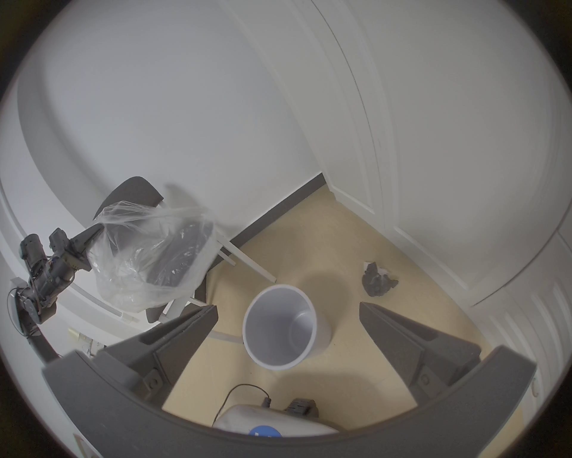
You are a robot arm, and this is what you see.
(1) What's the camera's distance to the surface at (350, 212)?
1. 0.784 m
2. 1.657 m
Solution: 1
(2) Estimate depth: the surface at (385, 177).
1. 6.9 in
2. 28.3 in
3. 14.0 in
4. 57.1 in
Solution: 3
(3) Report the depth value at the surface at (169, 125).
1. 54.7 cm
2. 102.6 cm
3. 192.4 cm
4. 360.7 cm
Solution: 1
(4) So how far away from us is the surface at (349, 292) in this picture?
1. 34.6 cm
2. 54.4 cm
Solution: 2
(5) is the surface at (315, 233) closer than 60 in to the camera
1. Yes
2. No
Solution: 1
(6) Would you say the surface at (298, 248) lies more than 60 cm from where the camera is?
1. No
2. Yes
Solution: 2
